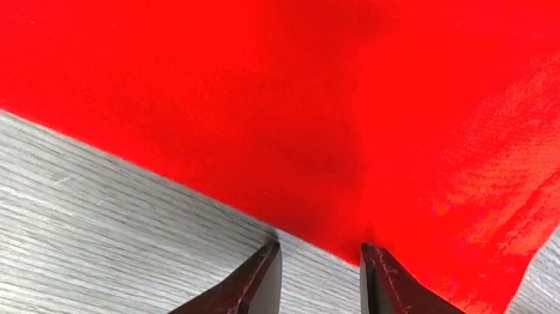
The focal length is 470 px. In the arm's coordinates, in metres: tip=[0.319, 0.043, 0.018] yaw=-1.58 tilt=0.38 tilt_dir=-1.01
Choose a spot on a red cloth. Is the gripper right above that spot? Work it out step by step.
Red cloth: pixel (415, 85)
Spot straight below the gripper: (315, 248)
Gap right in the image ≈ 0.028 m
Gap up in the image ≈ 0.053 m
Image right, in the arm's axes = (cos(yaw), sin(yaw)) = (cos(-1.58), sin(-1.58)) = (-0.009, -1.000)
Image up, in the arm's axes = (-sin(yaw), cos(yaw)) = (1.000, -0.009)
Move = gap right × image right + gap up × image up = 0.028 × (-0.009, -1.000) + 0.053 × (1.000, -0.009) = (0.053, -0.028) m
Target = tip + move = (0.319, 0.043) + (0.053, -0.028) = (0.372, 0.015) m
Length of the move = √(0.053² + (-0.028)²) = 0.060 m
Lined up (within 0.02 m)? 0.060 ≥ 0.02, so no
